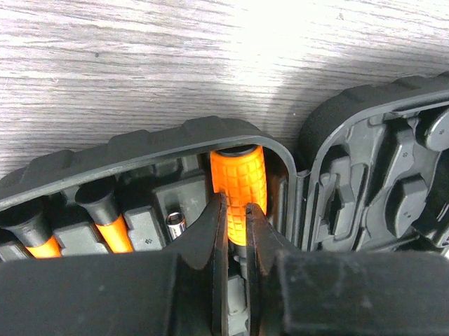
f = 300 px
Q1. Relative to where the hand is now, is the tool kit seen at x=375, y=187 left or right?
A1. Right.

Q2. how far till the fingertips are even with the tool kit
A2. Roughly 1.4 inches.

Q3. does the gripper's pointing line pass within 0.41 inches of the orange ribbed handle seen at x=237, y=171
Reply YES or NO.
A3. NO.

Q4. The orange ribbed handle seen at x=237, y=171 is how far from the camera?
A4. Roughly 5.2 inches.

